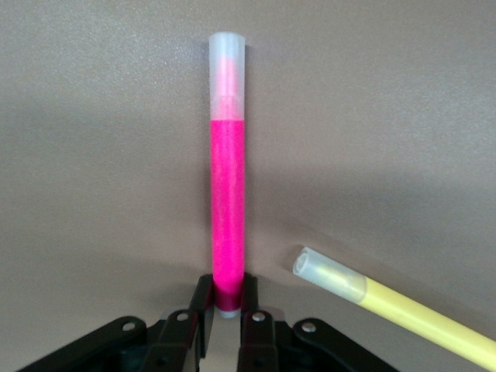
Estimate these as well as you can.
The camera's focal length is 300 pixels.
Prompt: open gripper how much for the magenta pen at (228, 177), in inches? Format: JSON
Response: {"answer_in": 0.6}

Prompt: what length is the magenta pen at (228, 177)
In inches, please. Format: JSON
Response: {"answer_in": 5.1}

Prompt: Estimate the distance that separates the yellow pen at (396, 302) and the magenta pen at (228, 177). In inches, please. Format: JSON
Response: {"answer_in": 4.2}

